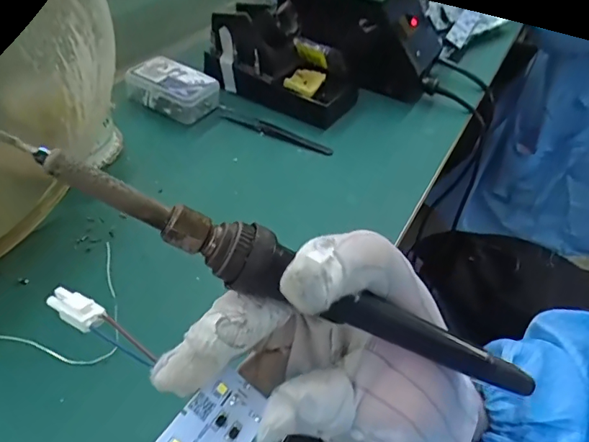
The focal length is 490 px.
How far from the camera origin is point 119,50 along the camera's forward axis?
1170 mm

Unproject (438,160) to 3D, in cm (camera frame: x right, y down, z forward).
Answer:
(16.1, -6.8, 54.4)

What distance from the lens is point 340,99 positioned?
1.789 feet

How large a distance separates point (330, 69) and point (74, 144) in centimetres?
31.2

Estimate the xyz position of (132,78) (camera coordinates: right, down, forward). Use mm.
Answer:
(-168, -147, 504)

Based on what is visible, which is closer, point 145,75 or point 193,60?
point 145,75

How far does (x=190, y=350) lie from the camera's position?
0.507ft

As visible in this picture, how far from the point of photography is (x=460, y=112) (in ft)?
1.873

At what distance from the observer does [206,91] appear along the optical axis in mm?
502

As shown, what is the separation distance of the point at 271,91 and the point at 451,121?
209mm

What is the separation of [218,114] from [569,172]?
850 mm

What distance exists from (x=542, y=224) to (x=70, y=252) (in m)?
1.133

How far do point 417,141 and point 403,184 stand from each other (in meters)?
0.051

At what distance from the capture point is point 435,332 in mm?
181

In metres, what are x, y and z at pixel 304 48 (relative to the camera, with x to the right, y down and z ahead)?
(0.011, -0.201, 0.568)

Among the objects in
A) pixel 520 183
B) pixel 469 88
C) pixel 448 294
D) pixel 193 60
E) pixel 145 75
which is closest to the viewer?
pixel 145 75

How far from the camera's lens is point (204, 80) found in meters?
0.510

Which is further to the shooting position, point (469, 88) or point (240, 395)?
point (469, 88)

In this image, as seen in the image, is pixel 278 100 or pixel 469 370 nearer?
pixel 469 370

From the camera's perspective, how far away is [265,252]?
0.152 m

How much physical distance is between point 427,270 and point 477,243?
0.124 meters

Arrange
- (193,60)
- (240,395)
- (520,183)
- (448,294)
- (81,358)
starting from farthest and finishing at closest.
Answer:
1. (520,183)
2. (448,294)
3. (193,60)
4. (81,358)
5. (240,395)

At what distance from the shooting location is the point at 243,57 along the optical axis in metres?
0.538
